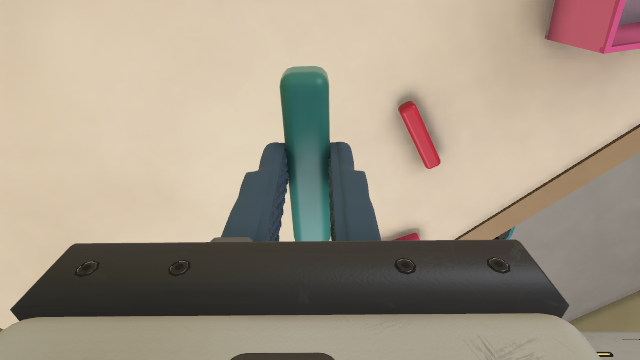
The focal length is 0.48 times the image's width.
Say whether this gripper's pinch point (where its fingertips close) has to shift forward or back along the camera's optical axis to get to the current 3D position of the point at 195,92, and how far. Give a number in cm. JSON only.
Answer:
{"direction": "forward", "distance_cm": 23.6}

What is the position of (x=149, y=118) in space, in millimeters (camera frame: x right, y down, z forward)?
(-225, -81, 418)

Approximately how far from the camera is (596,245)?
1591 millimetres

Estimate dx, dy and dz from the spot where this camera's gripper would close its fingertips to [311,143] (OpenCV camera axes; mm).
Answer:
(2, -7, -15)

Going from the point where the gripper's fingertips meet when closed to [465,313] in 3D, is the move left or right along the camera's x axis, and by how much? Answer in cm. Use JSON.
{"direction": "right", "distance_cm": 3.5}

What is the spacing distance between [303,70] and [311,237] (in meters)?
0.09

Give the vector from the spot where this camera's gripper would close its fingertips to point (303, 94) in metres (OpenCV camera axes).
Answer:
(-0.001, -0.026, -0.027)

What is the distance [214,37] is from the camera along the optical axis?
36.6cm

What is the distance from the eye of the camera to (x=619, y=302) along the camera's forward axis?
1802 mm

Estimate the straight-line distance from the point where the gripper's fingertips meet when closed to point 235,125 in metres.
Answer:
0.29

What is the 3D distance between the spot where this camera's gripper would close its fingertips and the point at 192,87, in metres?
0.30

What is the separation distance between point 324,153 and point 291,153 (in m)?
0.02

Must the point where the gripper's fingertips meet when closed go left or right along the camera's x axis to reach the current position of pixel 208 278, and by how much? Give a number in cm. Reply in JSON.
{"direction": "left", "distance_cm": 1.8}

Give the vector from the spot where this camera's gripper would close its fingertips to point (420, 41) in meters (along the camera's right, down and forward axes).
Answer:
(0.123, -0.150, 0.205)

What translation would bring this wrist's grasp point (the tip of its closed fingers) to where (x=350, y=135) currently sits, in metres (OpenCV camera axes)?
(0.047, -0.050, 0.267)

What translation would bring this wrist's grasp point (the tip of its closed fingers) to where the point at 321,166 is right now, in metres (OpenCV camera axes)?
(0.007, 0.004, -0.008)

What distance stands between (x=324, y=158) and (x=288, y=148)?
0.02 metres

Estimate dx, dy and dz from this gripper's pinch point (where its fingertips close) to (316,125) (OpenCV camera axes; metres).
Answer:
(0.004, -0.014, -0.020)

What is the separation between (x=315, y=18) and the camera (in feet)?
1.17

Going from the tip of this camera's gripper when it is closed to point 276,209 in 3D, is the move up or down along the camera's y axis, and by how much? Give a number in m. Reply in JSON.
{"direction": "down", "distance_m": 0.022}
